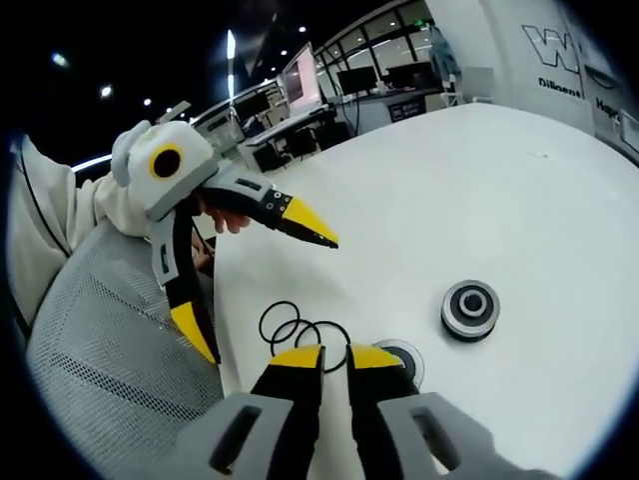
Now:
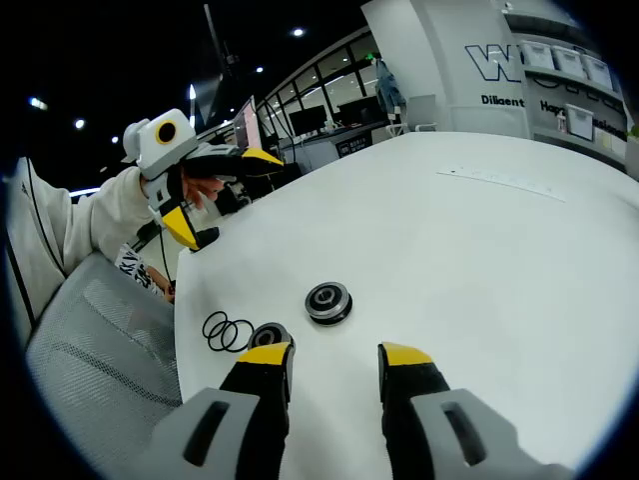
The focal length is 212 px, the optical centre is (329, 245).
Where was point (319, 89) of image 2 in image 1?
[367, 51]
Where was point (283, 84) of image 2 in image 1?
[327, 44]
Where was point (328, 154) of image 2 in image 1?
[380, 116]
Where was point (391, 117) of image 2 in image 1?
[446, 85]
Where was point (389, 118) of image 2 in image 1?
[444, 86]
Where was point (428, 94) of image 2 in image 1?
[485, 67]
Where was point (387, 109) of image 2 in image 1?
[442, 76]
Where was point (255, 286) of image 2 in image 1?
[340, 271]
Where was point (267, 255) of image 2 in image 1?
[349, 225]
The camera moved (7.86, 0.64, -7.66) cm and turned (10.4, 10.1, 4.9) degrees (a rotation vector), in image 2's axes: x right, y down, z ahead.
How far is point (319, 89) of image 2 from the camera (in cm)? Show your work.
In image 1: (367, 51)
Lens distortion: too large to triangulate
Depth ≈ 354.7 cm
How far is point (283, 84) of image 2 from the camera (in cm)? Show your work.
In image 1: (327, 44)
Lens distortion: too large to triangulate
Depth ≈ 382.9 cm
